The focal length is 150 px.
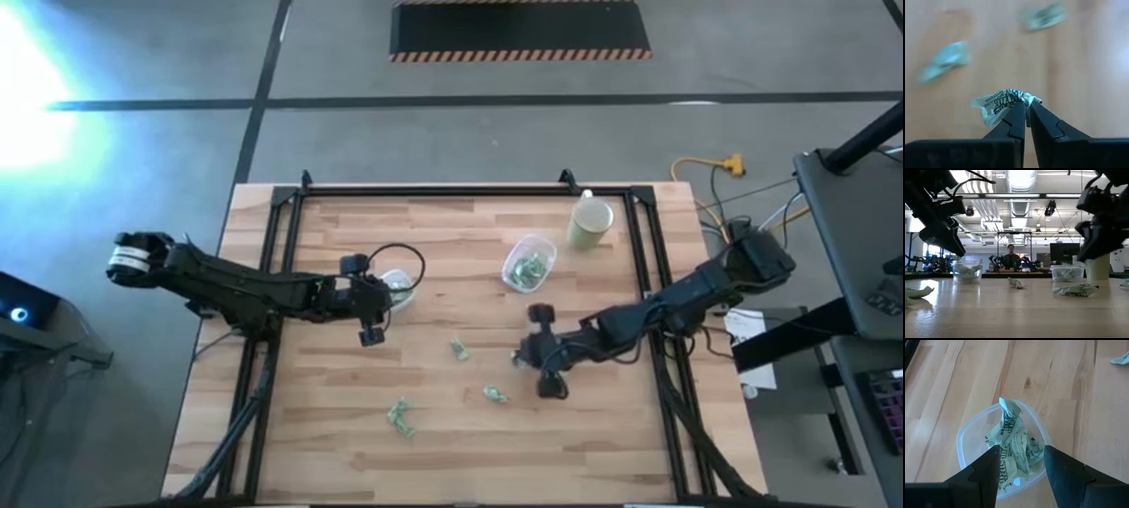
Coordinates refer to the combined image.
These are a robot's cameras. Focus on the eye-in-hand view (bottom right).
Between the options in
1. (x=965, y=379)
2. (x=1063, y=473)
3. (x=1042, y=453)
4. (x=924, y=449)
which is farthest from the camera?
(x=965, y=379)

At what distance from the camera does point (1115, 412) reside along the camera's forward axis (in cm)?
17.5

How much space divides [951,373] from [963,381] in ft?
0.120

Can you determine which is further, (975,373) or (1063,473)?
(975,373)

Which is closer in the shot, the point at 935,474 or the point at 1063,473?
the point at 1063,473

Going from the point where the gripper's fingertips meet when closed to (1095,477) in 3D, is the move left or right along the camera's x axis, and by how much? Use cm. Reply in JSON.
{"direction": "right", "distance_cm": 2.8}

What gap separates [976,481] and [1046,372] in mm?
193

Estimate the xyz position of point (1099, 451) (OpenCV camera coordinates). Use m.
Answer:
(0.089, 0.029, 0.167)

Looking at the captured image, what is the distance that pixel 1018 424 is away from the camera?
0.158 meters

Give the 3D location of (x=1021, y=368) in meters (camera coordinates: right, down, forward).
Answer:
(0.007, -0.083, 0.229)

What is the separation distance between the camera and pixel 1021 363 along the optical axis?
0.233 metres

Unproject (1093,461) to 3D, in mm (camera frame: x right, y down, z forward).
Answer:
(82, 41, 165)

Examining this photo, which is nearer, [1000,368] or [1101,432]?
[1101,432]

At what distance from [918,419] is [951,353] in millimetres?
140

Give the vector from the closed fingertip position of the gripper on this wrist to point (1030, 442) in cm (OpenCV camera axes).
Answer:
(1.0, 0.0, 5.7)

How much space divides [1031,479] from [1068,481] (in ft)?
0.321

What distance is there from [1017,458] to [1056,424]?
0.223 feet

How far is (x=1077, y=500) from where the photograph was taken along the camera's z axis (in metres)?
0.066

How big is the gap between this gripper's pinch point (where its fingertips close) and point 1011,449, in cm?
5.6

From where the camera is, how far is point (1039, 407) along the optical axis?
202 millimetres

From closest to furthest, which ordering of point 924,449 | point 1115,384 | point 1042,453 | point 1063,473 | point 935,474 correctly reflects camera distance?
1. point 1063,473
2. point 1042,453
3. point 1115,384
4. point 935,474
5. point 924,449

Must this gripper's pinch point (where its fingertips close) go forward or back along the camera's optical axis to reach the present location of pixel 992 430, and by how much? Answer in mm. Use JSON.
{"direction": "forward", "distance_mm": 44}

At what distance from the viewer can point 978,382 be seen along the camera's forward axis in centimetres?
24.4

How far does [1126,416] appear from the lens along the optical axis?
0.171 metres

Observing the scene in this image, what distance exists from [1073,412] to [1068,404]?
0.011m

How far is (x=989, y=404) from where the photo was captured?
0.735 ft

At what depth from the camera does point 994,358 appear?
25.1 centimetres
